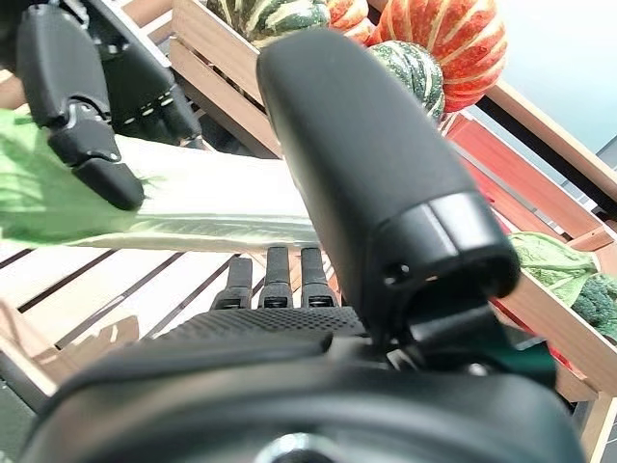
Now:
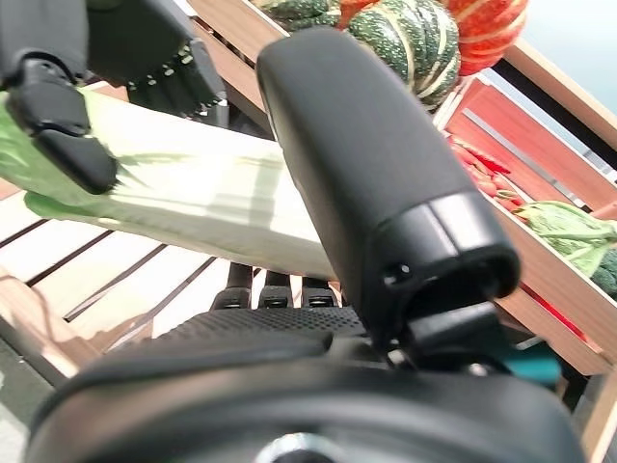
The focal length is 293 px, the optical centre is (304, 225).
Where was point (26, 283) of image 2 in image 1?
[18, 309]
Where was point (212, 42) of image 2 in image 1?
[212, 77]
